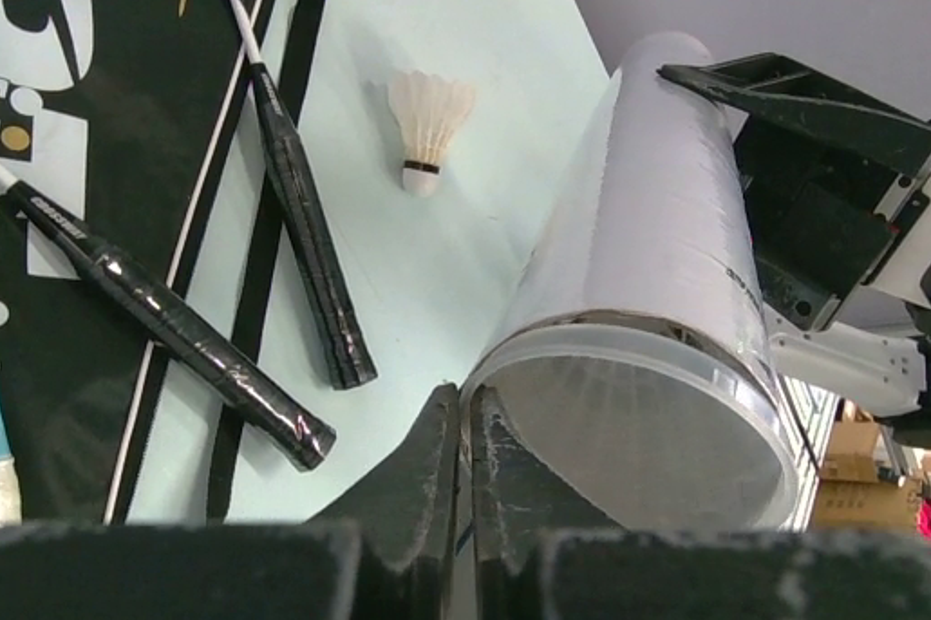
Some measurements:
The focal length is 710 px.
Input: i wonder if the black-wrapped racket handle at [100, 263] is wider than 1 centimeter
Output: yes
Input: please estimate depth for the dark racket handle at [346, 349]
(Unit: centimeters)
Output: around 44.5 centimeters
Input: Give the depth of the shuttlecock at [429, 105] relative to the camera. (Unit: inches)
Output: around 19.7 inches
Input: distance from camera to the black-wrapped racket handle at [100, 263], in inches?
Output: around 13.3 inches
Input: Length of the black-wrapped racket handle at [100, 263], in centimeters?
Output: around 20.7 centimeters
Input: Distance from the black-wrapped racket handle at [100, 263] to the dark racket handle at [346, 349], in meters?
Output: around 0.154 meters
